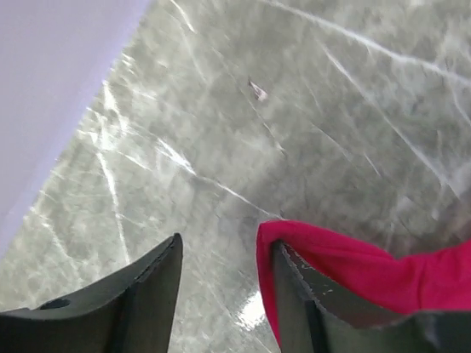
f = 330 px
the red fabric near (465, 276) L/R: right
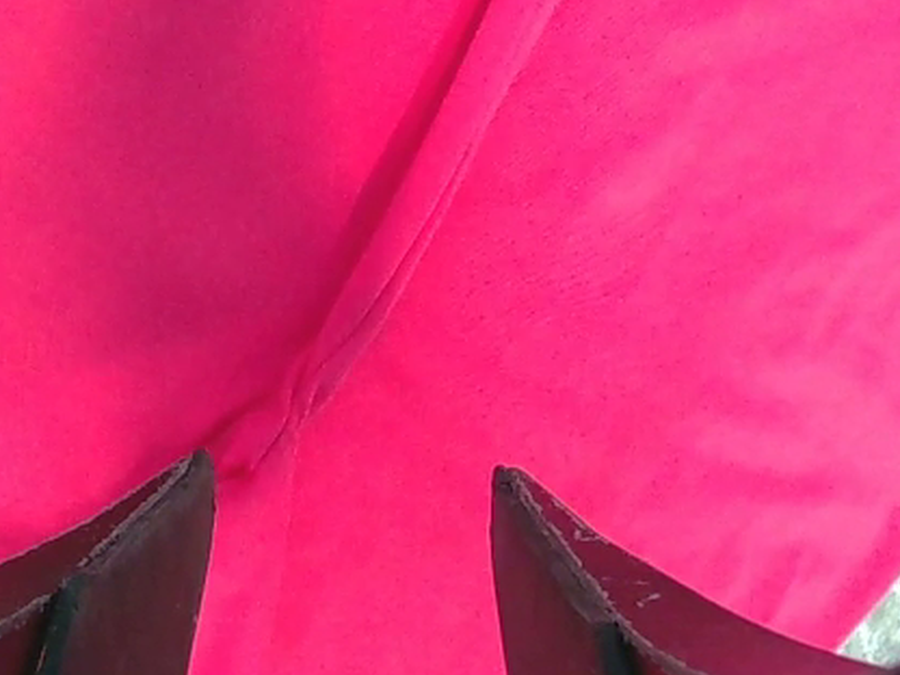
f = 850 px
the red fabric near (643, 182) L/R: right
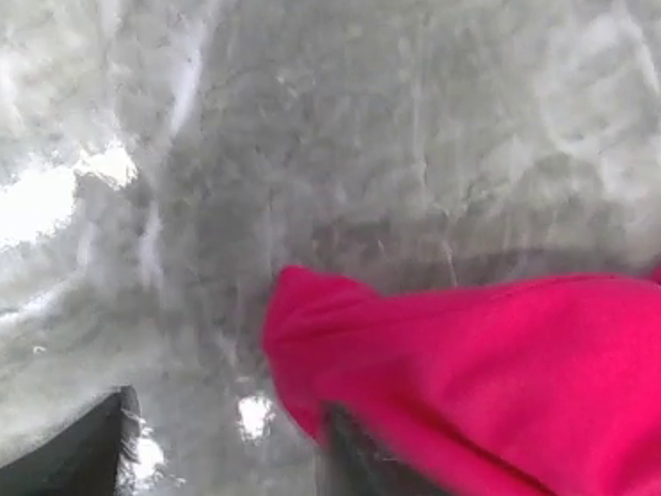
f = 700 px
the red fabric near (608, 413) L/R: right
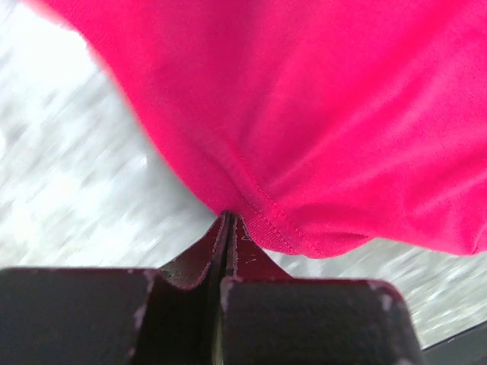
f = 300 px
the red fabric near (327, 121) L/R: right
